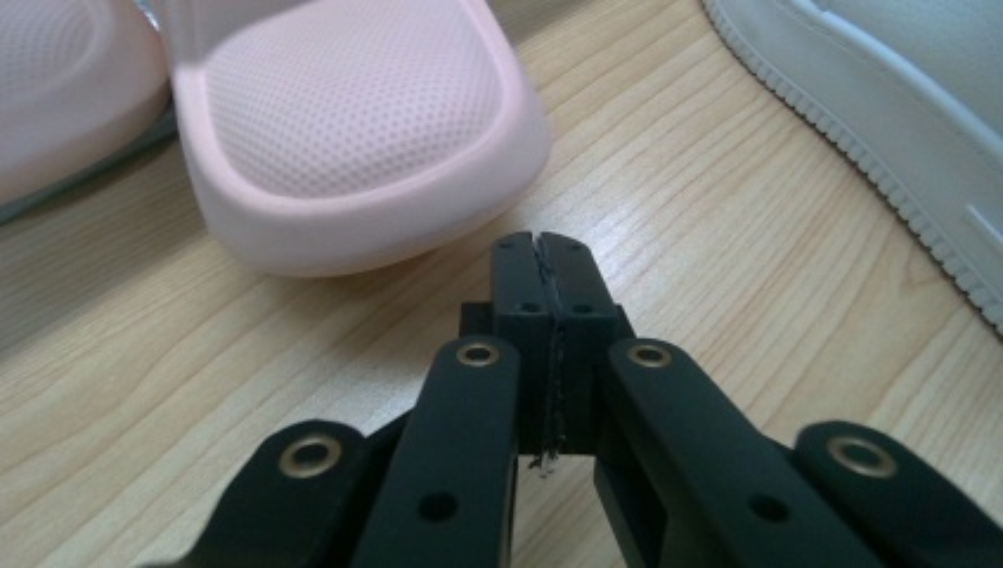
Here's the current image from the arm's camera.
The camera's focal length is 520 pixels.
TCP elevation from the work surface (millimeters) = 31
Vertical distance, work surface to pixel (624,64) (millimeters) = 0
